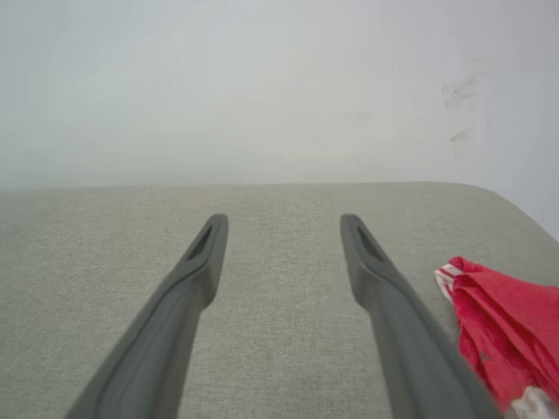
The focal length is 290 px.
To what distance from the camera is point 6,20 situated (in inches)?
19.35

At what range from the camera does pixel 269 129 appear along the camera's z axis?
0.581 meters

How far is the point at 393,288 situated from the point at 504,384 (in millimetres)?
164

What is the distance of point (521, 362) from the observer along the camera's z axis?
0.176 metres

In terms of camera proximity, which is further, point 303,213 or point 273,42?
point 273,42

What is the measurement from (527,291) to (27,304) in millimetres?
437

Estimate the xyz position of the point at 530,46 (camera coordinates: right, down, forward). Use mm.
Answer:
(451, -293, 484)

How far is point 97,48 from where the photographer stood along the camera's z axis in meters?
0.514

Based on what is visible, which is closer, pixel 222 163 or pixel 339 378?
pixel 339 378

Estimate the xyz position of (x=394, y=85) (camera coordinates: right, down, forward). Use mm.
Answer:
(217, -235, 530)

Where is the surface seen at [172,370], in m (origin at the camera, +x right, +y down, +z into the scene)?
(-0.023, 0.035, 0.062)

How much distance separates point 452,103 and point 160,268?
1.919 feet

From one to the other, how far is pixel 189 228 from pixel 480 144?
59.7 cm

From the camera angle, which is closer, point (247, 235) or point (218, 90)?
point (247, 235)

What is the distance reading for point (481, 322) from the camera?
0.203 meters

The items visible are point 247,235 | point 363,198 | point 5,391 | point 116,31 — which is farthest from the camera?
point 116,31

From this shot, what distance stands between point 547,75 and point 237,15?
1.907 feet

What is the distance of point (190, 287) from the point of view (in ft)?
0.251

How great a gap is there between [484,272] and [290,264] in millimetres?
174

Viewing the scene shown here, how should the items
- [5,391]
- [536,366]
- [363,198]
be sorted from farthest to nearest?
[363,198]
[5,391]
[536,366]

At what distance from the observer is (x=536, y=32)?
471mm

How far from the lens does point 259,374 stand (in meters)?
0.207

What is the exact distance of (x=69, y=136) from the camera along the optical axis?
60.3cm
